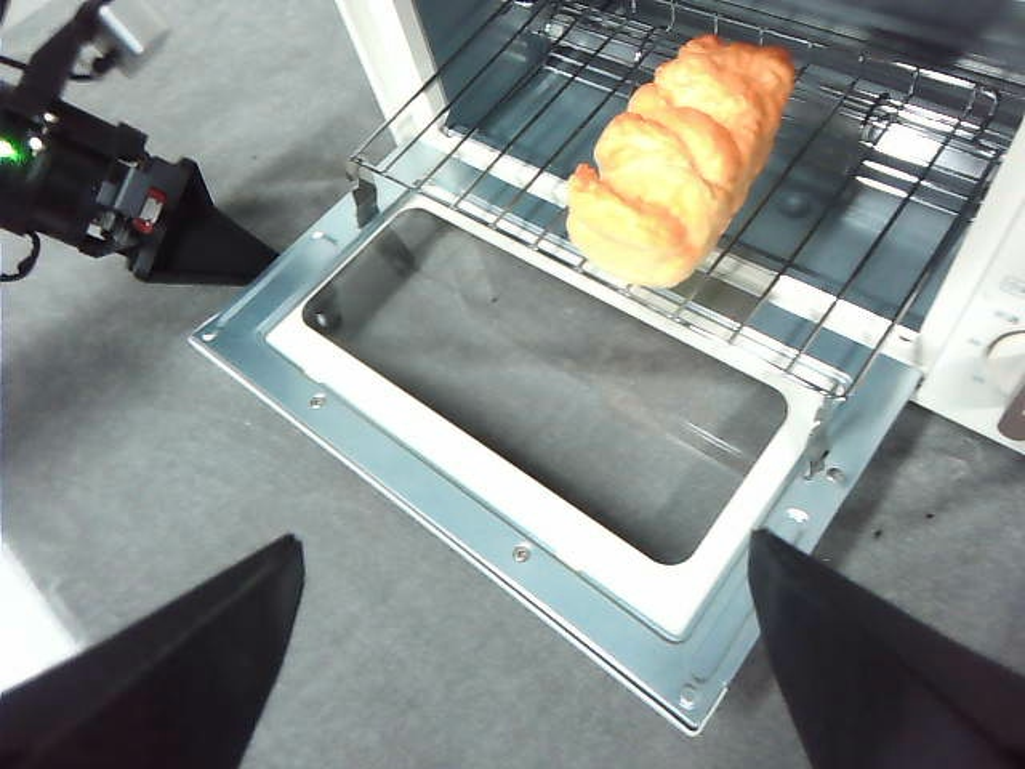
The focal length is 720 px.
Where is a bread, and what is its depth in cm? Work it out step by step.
Location: (681, 156)
Endpoints: (602, 266), (758, 47)
Size in pixels = √((758 − 602)² + (266 − 47)²) = 269 px
Physical size ≈ 10.8 cm
Depth = focal length × physical size ÷ size in pixels = 720 × 10.8 ÷ 269 = 28.9 cm
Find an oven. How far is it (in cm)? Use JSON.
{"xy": [593, 431], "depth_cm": 33.9}
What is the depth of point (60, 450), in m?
0.385
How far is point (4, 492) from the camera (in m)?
0.377
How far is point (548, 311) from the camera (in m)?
0.377
